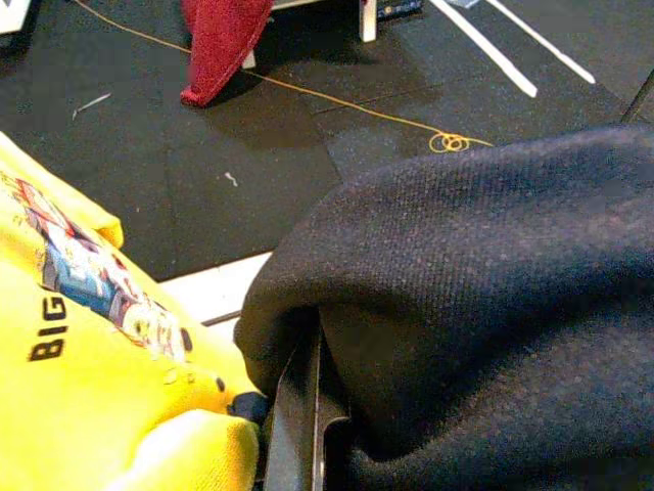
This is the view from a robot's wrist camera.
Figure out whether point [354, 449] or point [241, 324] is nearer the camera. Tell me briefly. I'd say point [354, 449].
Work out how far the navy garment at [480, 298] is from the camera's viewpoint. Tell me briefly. 0.055 m, roughly.
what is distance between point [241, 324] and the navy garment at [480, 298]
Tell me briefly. Best guess: 0.063 m.
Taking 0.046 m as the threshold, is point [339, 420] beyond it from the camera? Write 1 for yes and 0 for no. 1
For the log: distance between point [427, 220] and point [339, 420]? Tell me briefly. I'd say 0.035 m.
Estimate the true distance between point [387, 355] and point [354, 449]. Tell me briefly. approx 0.018 m
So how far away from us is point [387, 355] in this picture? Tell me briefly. Its depth is about 0.062 m.
